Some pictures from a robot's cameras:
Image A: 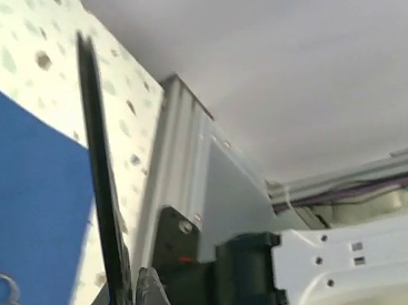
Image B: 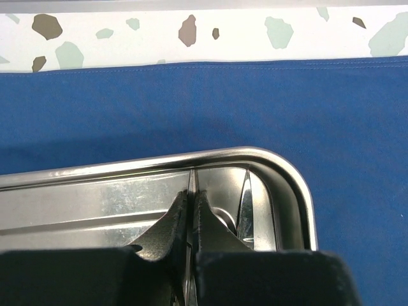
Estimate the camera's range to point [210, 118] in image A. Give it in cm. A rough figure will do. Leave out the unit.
67

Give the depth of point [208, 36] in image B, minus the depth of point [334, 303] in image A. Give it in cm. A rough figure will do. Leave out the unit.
-17

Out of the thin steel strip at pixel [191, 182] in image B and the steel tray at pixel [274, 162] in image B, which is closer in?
steel tray

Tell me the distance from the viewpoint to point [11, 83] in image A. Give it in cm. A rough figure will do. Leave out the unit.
37

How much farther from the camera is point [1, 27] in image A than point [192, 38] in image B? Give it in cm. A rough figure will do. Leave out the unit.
22

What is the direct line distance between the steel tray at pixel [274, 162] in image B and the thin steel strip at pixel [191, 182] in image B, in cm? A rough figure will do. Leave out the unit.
5

